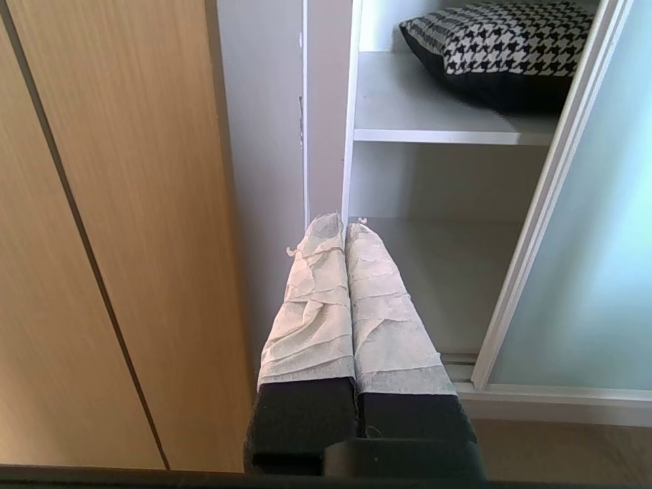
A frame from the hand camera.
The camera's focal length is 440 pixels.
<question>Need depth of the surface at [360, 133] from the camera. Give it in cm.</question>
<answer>63.4 centimeters</answer>
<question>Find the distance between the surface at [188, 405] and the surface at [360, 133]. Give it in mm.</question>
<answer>443 millimeters</answer>
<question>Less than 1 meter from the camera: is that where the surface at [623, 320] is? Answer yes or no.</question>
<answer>yes</answer>
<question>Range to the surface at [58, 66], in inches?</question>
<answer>12.7 inches</answer>
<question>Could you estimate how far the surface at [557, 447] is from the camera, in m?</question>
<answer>0.844 meters</answer>
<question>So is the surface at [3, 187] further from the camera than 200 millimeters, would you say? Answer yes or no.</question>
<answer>yes</answer>
